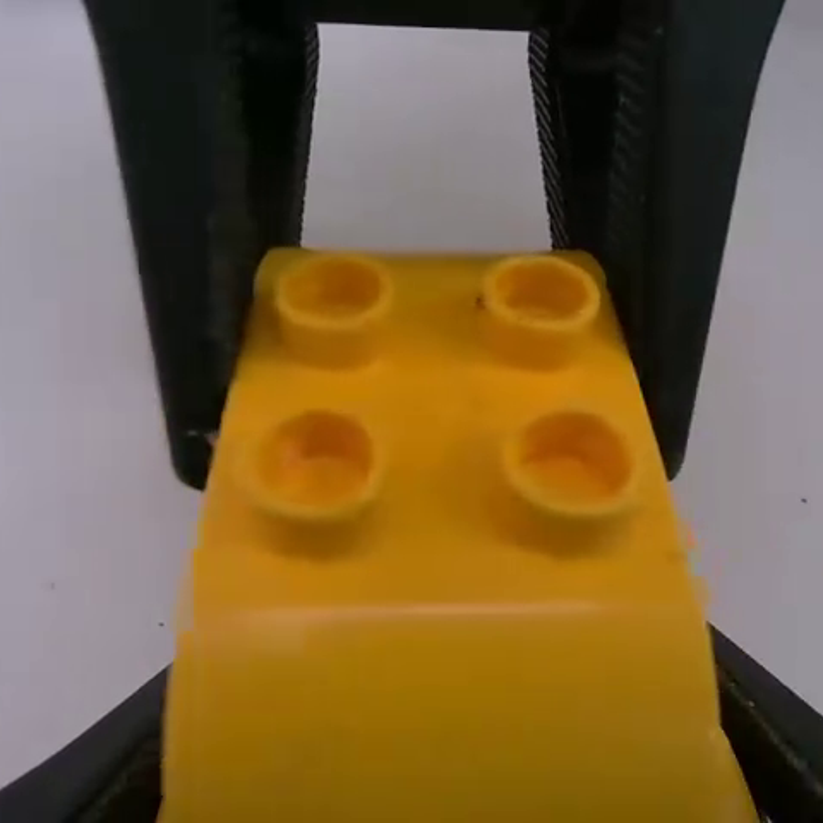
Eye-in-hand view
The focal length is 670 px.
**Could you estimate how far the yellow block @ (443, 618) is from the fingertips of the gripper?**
It measures 5.5 cm.

